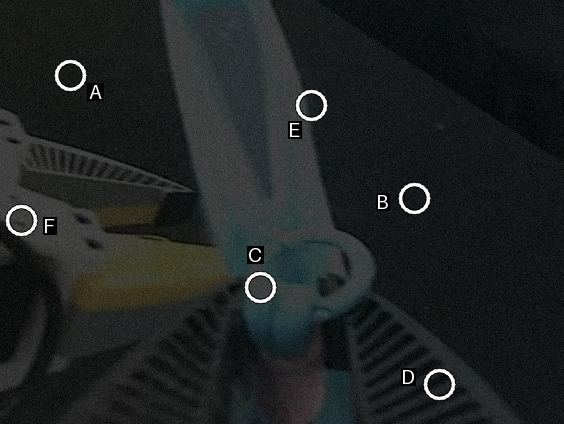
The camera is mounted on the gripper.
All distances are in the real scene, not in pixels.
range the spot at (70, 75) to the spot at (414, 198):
26 centimetres
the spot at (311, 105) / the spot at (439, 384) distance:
39 centimetres
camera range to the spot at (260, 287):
12 centimetres
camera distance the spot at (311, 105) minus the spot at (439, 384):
37 centimetres
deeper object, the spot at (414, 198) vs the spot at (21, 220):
the spot at (414, 198)
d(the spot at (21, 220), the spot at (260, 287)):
6 centimetres
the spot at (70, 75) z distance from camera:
45 centimetres
